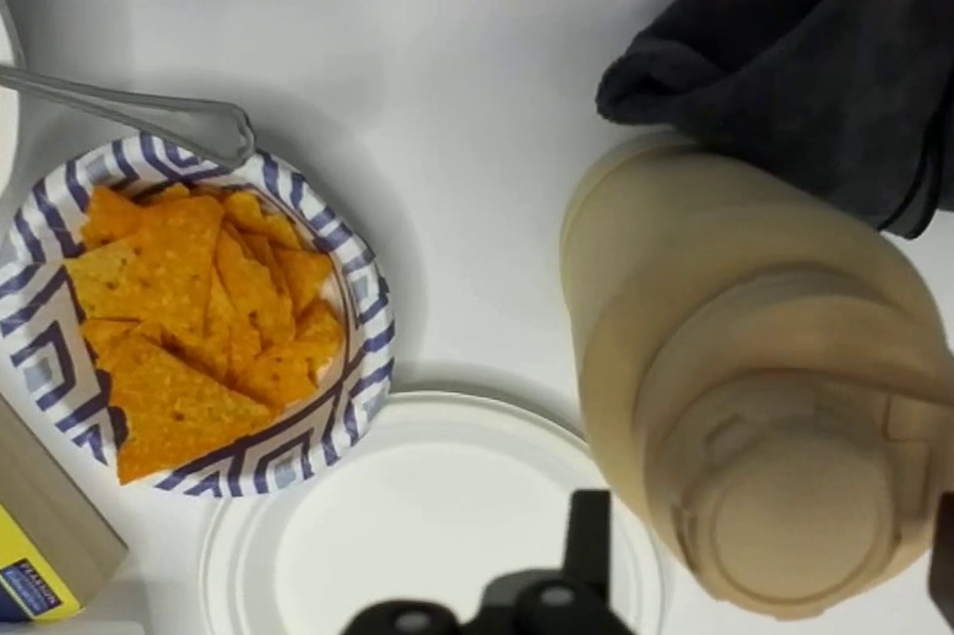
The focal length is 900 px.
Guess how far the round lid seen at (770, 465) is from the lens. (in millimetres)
149mm
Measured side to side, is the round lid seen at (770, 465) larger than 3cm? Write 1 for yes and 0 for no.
1
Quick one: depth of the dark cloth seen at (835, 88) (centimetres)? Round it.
31cm
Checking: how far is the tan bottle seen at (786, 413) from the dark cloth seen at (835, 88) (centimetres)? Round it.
20cm
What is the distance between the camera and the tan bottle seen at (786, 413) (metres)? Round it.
0.15m
